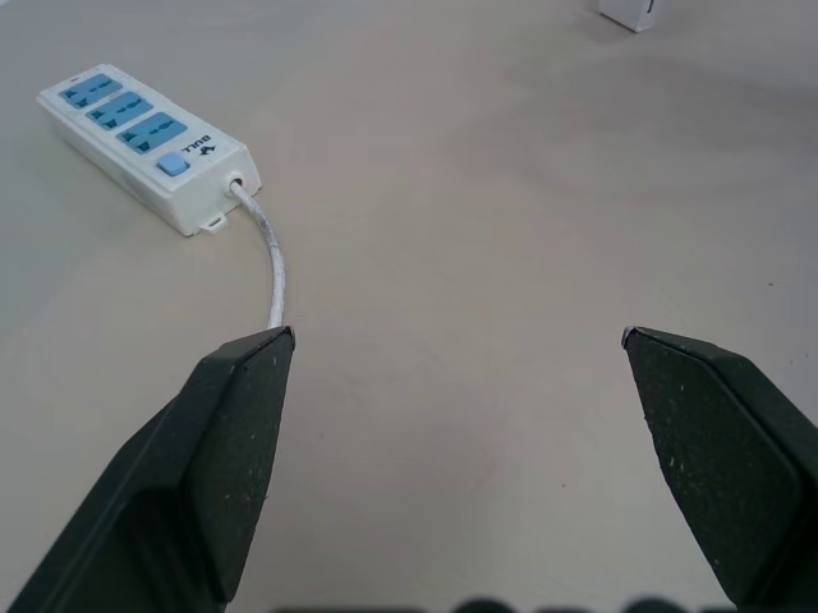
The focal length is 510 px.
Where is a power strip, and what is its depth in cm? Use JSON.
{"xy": [180, 165], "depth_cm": 26.4}
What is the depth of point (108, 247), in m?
0.280
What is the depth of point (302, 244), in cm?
27.1
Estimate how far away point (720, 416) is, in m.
0.071
